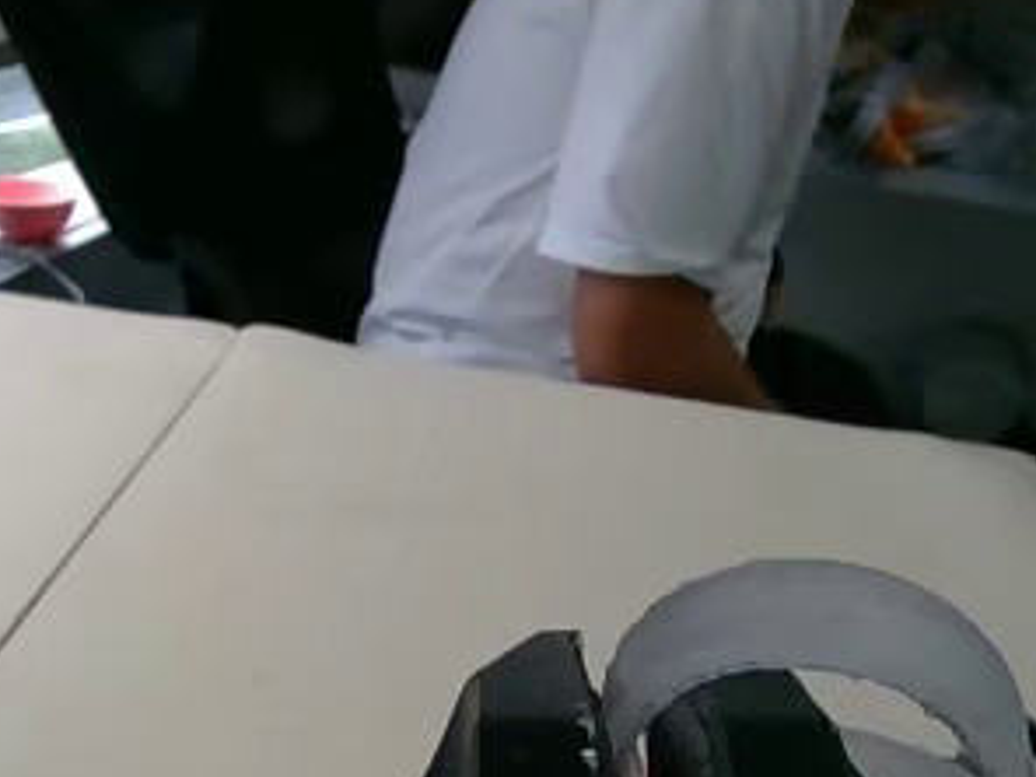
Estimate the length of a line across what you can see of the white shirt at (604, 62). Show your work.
True size ≈ 23.0 cm
Opposite edges: (467, 23), (817, 123)
Apparent size = √((817 - 467)² + (123 - 23)²) = 364 px
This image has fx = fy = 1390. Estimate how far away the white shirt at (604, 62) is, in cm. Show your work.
Distance from the camera = focal length × true size / apparent size = 1390 × 23.0 / 364 = 87.8 cm
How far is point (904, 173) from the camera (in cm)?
139.2
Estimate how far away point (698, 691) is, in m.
0.086
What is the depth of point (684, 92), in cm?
81.5
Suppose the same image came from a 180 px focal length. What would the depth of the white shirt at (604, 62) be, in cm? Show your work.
Distance from the camera = focal length × true size / apparent size = 180 × 23.0 / 364 = 11.4 cm
